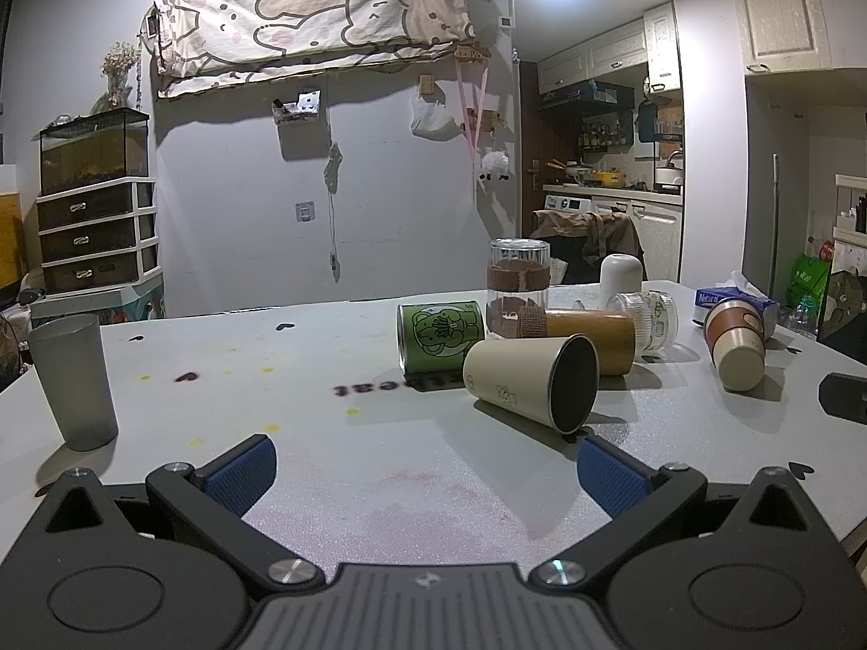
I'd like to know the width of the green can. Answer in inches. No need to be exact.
3
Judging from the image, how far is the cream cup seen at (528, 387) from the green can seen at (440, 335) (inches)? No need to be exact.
5
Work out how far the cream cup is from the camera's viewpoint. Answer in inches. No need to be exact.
14
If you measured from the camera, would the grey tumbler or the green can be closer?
grey tumbler
